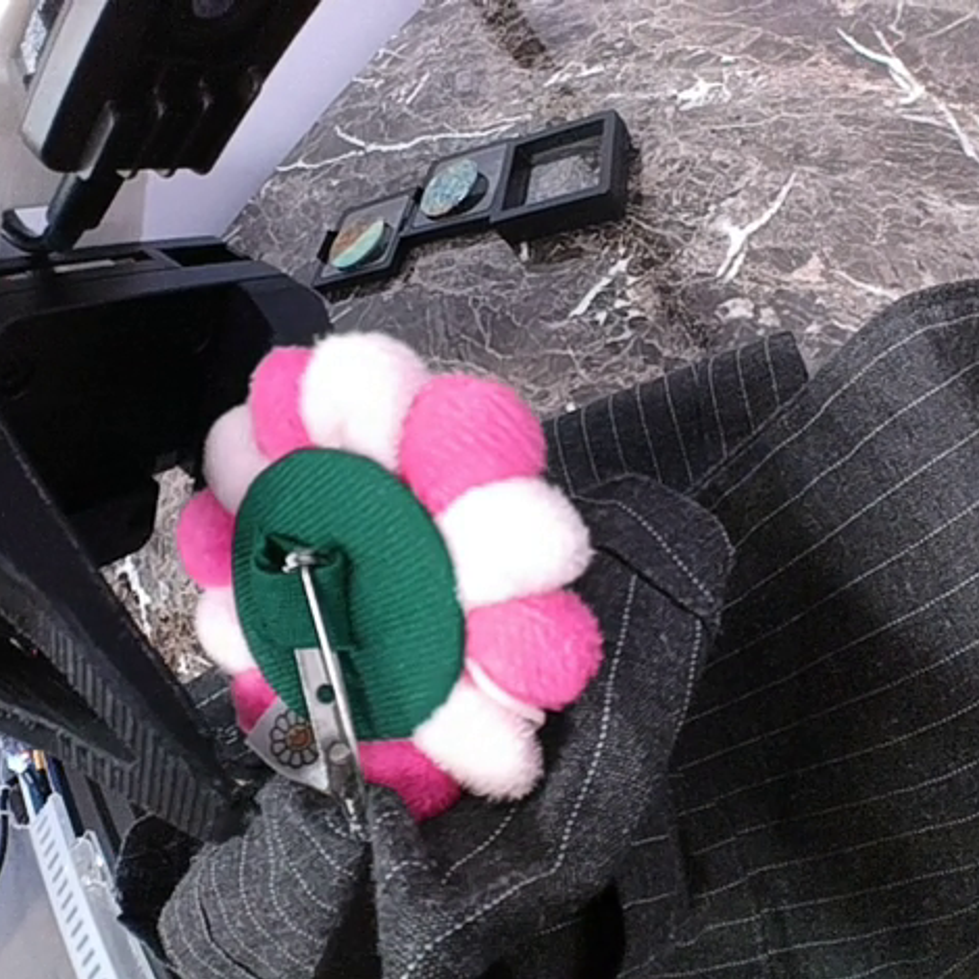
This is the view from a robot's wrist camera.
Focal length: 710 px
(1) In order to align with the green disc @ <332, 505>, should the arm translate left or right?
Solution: left
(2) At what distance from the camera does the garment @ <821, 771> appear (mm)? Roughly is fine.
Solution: 141
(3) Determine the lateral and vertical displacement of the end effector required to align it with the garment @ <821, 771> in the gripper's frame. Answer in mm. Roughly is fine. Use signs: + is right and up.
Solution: 96, -31
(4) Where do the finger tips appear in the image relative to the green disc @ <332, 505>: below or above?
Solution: below
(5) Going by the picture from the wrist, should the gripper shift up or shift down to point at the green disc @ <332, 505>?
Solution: up
